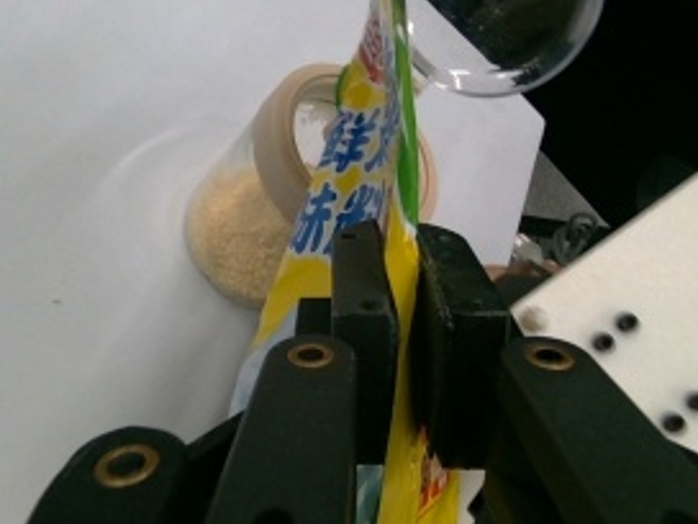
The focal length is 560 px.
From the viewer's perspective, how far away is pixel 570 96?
1286mm

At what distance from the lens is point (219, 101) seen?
0.307 metres

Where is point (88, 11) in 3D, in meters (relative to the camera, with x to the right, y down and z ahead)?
(-0.132, -0.127, 0.279)

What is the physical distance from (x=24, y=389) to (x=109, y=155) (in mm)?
112

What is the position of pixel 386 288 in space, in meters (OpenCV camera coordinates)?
(0.006, 0.004, 0.088)

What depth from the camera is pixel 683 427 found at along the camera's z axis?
117 millimetres

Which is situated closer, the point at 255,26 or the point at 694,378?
the point at 694,378

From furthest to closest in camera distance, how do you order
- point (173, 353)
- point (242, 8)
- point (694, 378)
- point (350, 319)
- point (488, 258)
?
point (488, 258) > point (242, 8) > point (173, 353) > point (694, 378) > point (350, 319)

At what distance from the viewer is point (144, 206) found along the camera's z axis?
262 mm

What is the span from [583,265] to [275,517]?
96 mm

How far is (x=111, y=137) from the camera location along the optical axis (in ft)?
0.866

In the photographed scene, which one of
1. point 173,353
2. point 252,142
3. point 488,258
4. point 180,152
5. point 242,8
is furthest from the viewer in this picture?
point 488,258

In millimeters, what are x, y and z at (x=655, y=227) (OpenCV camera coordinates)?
(69, -8, 125)

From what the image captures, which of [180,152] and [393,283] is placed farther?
[180,152]

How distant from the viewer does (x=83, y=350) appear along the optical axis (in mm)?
225

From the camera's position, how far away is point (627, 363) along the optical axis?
0.119 m

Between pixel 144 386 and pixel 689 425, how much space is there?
0.198m

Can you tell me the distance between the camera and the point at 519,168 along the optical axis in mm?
452

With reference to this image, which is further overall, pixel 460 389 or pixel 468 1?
pixel 468 1

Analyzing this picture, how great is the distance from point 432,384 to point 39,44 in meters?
0.264

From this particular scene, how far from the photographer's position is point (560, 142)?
1.435 m

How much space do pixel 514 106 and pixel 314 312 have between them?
17.16 inches
